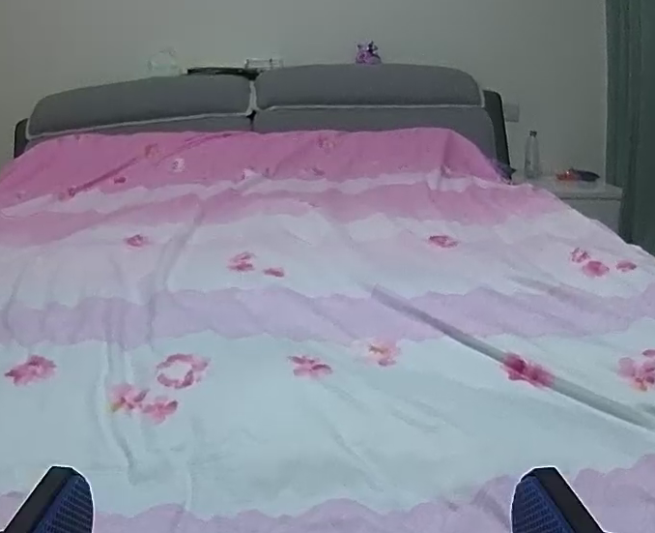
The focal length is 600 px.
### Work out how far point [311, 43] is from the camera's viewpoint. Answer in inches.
92.6 inches

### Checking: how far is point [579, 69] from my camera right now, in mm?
2388 millimetres

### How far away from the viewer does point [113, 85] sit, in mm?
2130 millimetres

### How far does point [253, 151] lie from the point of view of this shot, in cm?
172.8 centimetres

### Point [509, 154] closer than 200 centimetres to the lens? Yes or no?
no

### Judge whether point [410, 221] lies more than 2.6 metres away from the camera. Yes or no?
no

